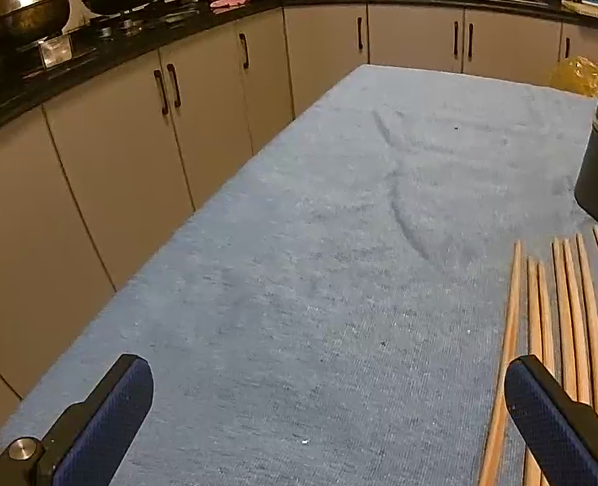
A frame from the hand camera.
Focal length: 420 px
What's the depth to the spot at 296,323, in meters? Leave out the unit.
0.228
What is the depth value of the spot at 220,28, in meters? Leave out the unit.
1.191
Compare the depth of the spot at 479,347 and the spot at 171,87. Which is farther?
spot at 171,87
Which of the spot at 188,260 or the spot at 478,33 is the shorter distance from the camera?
spot at 188,260
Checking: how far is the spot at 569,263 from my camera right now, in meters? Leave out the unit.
0.232
